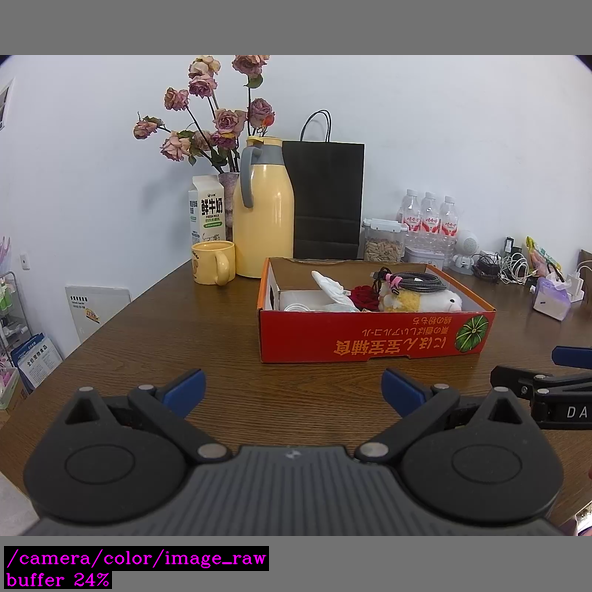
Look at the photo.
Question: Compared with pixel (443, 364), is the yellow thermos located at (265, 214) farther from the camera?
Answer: yep

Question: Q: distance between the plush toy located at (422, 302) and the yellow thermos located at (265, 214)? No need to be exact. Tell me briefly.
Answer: Estimated: 0.36 meters.

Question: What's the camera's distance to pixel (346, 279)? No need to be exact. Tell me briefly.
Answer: It's 0.52 meters away.

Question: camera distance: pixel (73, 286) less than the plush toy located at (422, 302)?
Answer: nope

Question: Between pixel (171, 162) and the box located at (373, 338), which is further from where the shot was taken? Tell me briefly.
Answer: Probably pixel (171, 162).

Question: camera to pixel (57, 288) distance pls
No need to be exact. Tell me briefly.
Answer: Somewhere near 0.97 meters.

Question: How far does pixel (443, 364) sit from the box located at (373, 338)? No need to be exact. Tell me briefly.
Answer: ~0.11 meters

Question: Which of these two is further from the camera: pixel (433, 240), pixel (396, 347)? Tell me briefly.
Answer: My answer is pixel (433, 240).

